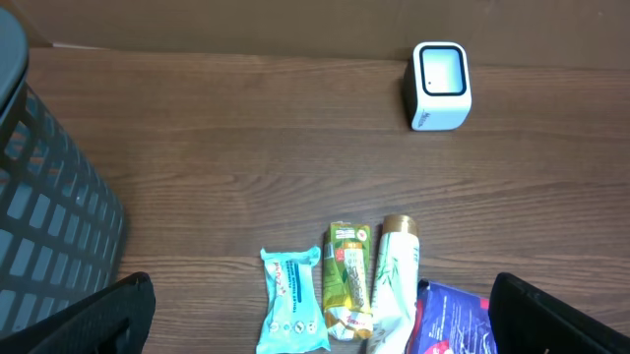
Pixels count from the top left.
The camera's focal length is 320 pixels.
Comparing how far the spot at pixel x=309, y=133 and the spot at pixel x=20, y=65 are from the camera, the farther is the spot at pixel x=309, y=133.
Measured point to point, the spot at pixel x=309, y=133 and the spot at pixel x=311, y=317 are 278 mm apart.
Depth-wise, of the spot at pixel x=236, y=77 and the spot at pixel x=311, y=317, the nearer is the spot at pixel x=311, y=317.
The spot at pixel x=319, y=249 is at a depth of 412 mm.
